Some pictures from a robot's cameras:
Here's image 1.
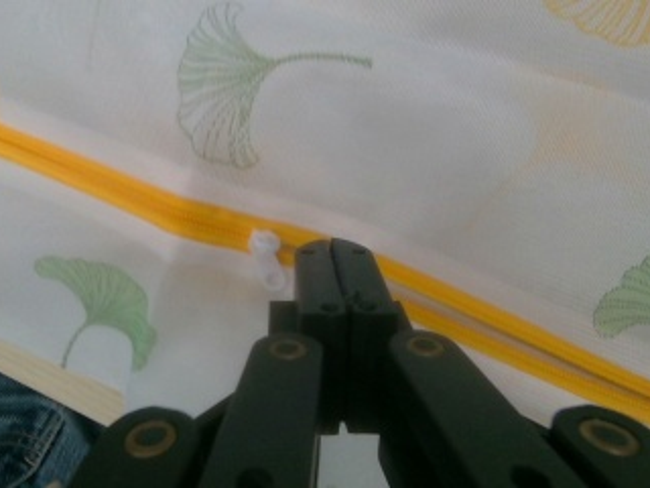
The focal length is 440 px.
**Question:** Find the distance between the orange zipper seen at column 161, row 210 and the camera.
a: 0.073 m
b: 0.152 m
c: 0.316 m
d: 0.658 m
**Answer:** b: 0.152 m

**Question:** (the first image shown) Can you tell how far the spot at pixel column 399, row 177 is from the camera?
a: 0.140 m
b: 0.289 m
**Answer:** a: 0.140 m

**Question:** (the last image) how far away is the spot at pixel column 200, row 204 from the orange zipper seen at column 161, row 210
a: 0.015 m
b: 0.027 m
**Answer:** a: 0.015 m

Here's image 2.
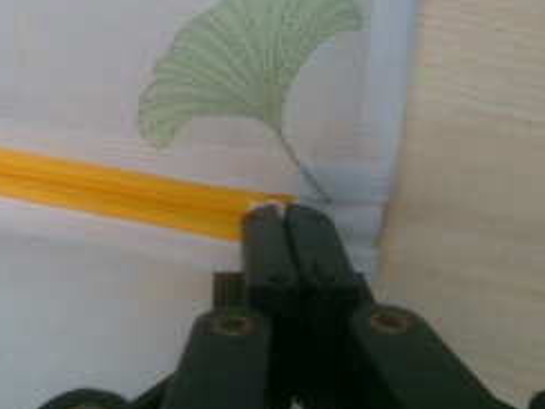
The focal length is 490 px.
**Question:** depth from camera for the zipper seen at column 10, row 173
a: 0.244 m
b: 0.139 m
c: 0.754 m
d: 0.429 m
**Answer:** b: 0.139 m

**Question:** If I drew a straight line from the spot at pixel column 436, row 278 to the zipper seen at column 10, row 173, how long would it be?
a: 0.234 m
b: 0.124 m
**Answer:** b: 0.124 m

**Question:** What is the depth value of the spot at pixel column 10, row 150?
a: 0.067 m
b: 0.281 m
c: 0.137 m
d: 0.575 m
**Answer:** c: 0.137 m

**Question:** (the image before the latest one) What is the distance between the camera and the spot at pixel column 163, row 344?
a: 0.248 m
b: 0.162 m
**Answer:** b: 0.162 m

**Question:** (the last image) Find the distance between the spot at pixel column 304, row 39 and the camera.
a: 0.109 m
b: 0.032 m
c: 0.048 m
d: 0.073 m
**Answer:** a: 0.109 m

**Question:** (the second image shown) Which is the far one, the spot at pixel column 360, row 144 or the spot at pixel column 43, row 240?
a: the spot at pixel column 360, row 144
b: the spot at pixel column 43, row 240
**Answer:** b: the spot at pixel column 43, row 240

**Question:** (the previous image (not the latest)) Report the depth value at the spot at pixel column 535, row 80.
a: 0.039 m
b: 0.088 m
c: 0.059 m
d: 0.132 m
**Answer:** d: 0.132 m

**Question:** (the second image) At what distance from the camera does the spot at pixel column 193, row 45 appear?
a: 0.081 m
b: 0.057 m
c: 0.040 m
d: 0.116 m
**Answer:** d: 0.116 m

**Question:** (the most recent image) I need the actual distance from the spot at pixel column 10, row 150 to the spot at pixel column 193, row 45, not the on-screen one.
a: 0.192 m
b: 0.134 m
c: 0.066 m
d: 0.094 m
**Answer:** c: 0.066 m

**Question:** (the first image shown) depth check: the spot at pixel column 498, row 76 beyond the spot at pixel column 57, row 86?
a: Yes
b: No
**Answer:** b: No

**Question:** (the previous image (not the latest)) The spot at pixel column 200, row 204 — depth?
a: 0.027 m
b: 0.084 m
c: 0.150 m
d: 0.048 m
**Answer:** c: 0.150 m

